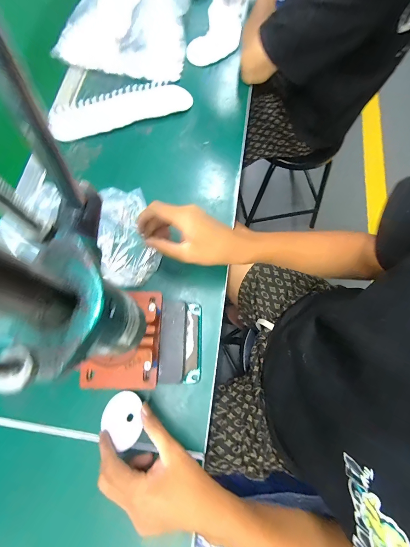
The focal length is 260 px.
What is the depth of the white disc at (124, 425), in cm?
32.7
